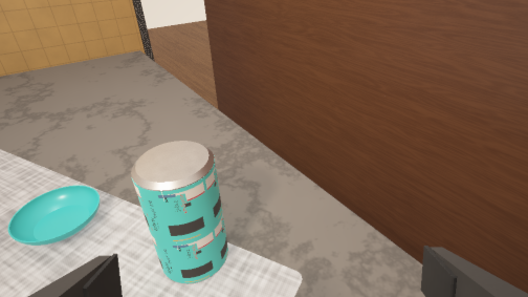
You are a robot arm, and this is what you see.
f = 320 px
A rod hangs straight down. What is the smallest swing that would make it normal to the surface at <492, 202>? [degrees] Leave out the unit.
90
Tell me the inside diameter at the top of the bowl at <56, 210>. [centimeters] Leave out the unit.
8.4
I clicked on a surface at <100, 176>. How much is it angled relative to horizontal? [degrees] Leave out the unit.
0
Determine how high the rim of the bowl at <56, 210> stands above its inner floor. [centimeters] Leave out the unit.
1.8
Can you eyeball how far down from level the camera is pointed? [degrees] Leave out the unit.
34
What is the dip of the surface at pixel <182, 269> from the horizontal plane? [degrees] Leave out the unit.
90
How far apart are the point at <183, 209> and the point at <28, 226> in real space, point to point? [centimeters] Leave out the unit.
23.2
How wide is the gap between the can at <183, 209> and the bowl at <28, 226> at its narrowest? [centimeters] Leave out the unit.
9.1
